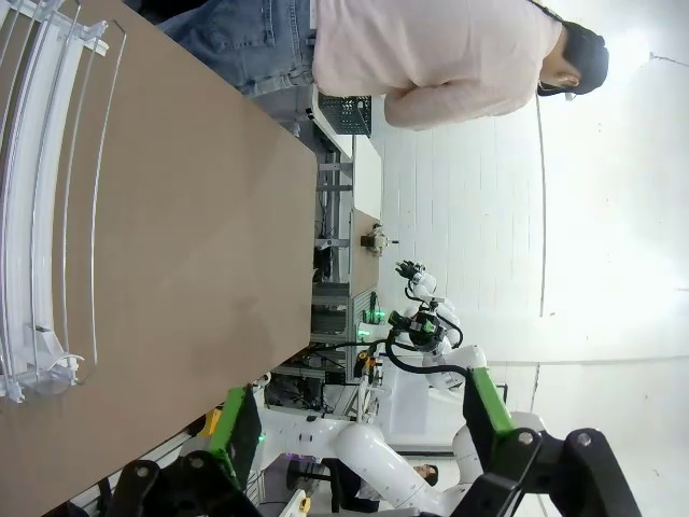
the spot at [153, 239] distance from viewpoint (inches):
19.3
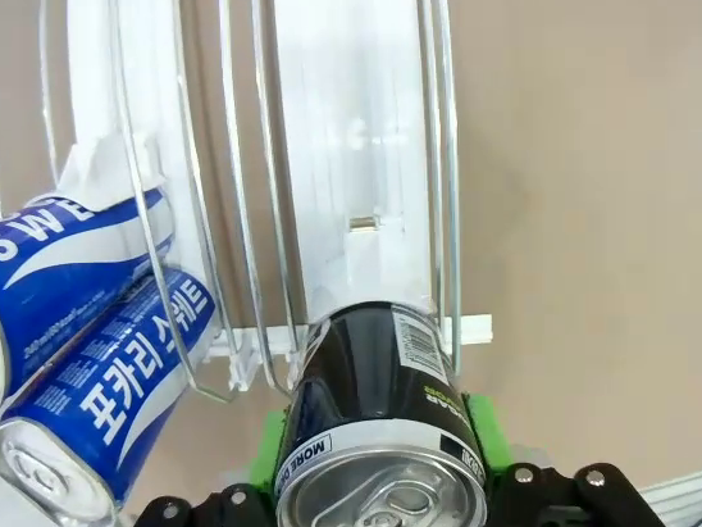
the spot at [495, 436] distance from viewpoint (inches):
4.8
